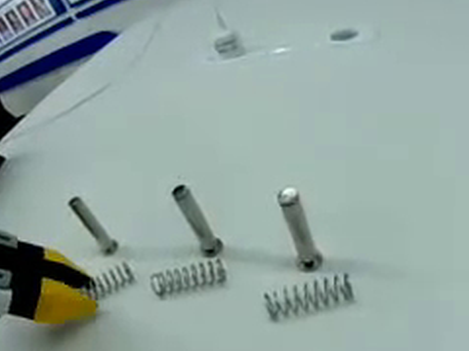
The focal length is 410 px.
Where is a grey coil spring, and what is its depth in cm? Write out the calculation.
Location: (327, 293)
Endpoints: (266, 309), (351, 285)
Size in the image = √((351 − 266)² + (309 − 285)²) = 88 px
True size ≈ 5.2 cm
Distance = focal length × true size ÷ size in the image = 410 × 5.2 ÷ 88 = 24.2 cm
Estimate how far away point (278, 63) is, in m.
0.499
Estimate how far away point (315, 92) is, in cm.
40.9
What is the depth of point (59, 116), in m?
0.729
